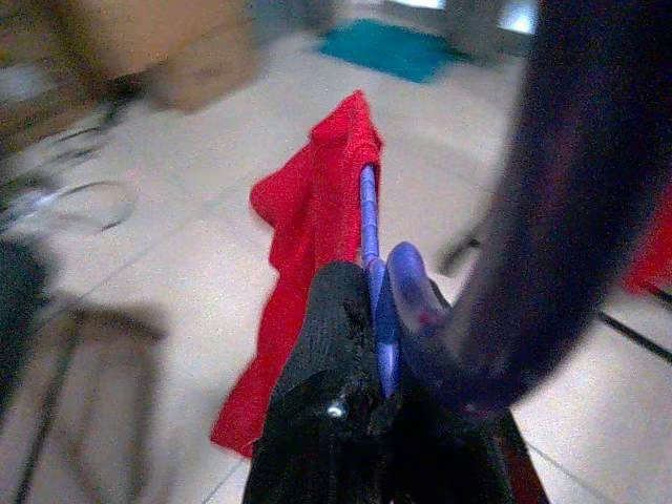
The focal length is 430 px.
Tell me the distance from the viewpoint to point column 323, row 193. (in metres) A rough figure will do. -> Looks like 0.16 metres.
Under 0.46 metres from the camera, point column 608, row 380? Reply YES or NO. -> NO
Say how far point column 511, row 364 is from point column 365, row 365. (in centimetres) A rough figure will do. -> 2 centimetres
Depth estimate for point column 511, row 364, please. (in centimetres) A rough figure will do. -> 6 centimetres, roughly.
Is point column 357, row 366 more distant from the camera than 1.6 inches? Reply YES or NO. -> YES
